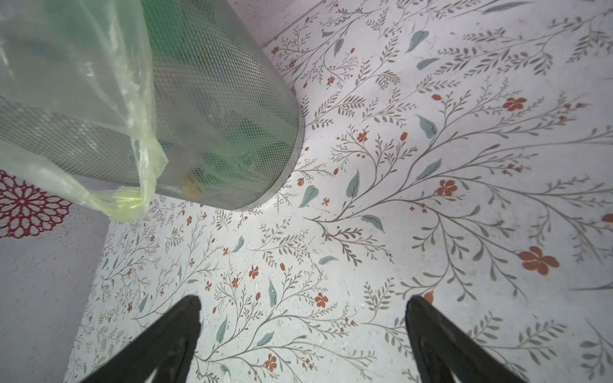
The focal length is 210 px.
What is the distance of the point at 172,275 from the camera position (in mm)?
382

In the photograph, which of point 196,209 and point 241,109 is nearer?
point 241,109

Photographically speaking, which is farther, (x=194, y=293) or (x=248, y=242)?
(x=194, y=293)

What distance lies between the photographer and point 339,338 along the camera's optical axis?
208mm

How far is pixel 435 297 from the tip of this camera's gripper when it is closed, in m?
0.145

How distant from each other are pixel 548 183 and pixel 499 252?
2.44 inches

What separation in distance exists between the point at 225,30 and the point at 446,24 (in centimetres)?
25.0

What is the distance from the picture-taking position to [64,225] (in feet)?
1.930

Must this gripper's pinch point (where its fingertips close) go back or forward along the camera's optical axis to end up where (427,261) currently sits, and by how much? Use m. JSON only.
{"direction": "forward", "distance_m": 0.096}

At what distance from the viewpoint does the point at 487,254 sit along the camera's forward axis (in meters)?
0.171

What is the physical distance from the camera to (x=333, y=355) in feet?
0.678

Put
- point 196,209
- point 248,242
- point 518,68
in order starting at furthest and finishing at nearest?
point 196,209 > point 248,242 > point 518,68

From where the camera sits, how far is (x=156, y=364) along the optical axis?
6.8 cm

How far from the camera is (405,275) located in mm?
196

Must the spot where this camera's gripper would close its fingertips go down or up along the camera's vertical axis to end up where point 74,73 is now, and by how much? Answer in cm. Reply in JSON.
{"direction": "up", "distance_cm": 11.0}

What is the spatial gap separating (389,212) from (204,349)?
29.9cm

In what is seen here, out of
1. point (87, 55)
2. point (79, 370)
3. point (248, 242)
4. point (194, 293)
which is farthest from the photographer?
point (79, 370)

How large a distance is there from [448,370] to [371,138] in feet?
0.712

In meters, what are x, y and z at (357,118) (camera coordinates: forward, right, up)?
(0.277, 0.069, 0.082)

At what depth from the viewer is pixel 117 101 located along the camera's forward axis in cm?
13.7

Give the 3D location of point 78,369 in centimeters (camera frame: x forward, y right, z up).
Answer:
(45.3, -48.0, -36.3)

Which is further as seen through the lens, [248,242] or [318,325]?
[248,242]

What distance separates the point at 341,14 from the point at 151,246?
55.4 cm

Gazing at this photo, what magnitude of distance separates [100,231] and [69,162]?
2.138 feet

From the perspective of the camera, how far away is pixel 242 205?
0.307m

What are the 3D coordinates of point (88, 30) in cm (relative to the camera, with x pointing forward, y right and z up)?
(11.8, -11.9, 8.0)

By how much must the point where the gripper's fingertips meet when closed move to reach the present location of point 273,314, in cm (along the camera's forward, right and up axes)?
(16.0, -3.6, -9.2)
